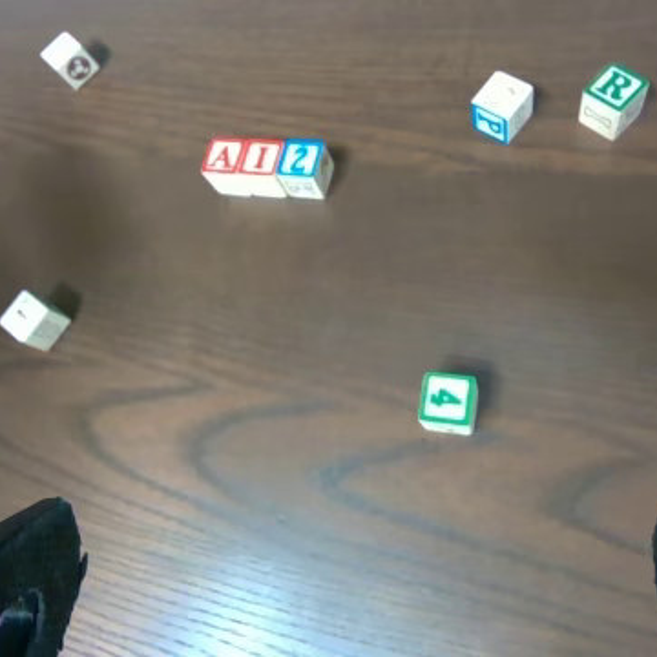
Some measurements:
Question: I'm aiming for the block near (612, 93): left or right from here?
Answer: Right.

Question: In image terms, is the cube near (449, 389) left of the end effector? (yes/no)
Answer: No.

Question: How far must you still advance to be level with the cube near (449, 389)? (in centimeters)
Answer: ~22.2 cm.

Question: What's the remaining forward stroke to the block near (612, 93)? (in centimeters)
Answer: ~33.2 cm.

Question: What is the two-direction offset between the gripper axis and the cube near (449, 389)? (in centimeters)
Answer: 5.1 cm to the right, 10.3 cm down.

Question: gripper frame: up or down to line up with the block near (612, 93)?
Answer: Up.

